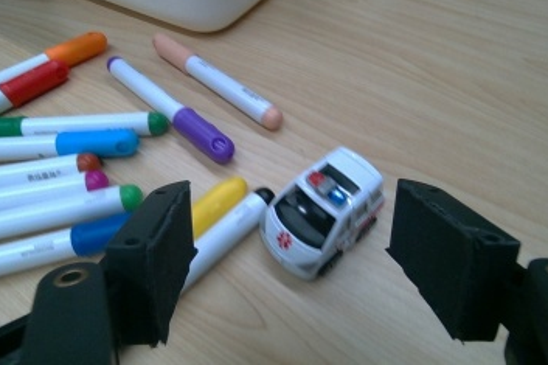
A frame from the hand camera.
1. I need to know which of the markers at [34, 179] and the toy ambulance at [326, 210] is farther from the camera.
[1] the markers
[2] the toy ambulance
1
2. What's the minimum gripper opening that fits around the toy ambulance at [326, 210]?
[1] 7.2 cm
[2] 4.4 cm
2
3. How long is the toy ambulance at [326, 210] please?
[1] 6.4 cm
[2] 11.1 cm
1
